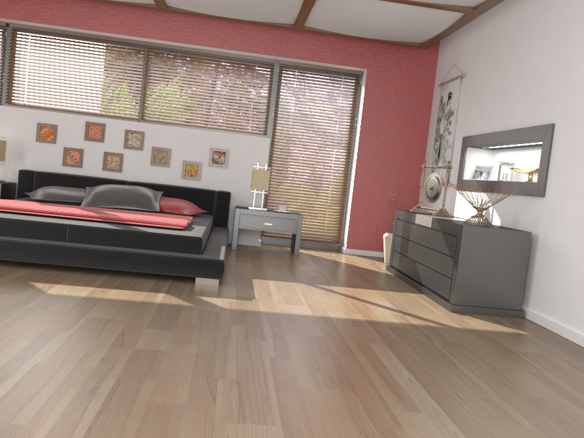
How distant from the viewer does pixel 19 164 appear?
6160 mm

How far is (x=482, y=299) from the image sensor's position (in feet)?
13.2

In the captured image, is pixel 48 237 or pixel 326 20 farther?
pixel 326 20

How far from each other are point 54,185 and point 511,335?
4653mm

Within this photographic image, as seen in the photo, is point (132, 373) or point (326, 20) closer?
point (132, 373)

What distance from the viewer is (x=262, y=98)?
21.8 ft

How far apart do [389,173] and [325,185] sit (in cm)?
75

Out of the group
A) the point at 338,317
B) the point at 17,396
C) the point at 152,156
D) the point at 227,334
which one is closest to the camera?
the point at 17,396

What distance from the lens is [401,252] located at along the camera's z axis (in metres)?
5.34

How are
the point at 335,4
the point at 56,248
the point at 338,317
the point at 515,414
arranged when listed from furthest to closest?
the point at 335,4
the point at 56,248
the point at 338,317
the point at 515,414

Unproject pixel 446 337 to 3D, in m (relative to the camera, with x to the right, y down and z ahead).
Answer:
(0.87, 0.67, 3.29)

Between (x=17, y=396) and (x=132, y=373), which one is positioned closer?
(x=17, y=396)

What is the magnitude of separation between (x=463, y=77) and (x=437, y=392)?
4.16 metres

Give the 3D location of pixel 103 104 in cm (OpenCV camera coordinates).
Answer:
(-207, -125, 645)

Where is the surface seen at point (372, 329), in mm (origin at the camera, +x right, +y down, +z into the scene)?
(455, 622, 3288)

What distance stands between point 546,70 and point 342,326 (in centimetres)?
246

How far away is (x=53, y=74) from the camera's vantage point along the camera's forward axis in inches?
252

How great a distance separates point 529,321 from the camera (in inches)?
157

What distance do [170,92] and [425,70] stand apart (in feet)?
9.50

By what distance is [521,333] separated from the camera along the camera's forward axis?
360 centimetres

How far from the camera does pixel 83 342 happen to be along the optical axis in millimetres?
2513

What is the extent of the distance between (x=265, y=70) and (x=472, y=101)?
93.4 inches

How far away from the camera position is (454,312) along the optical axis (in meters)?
4.00
